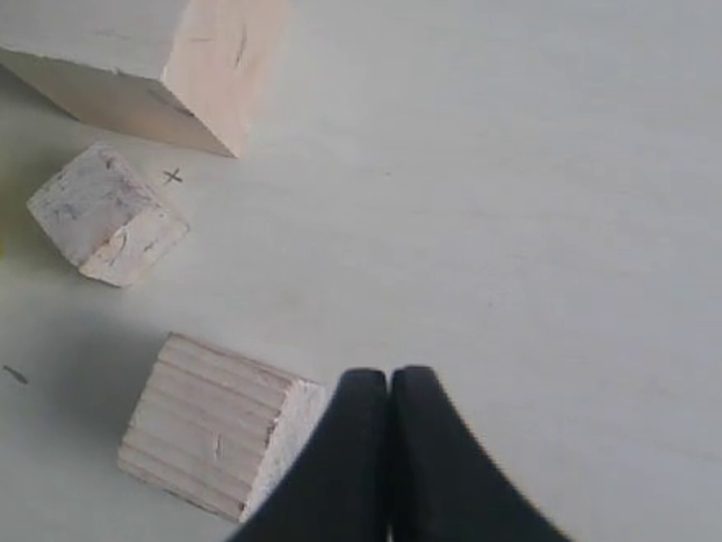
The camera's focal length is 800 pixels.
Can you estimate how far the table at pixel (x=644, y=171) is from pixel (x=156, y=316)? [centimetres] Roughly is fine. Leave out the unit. 21
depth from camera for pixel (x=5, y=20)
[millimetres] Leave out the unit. 295
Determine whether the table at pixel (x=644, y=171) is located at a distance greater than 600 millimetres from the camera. No
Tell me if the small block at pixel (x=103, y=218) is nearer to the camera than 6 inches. No
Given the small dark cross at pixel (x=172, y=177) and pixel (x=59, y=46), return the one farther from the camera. small dark cross at pixel (x=172, y=177)
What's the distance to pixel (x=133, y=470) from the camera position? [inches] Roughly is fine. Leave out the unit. 11
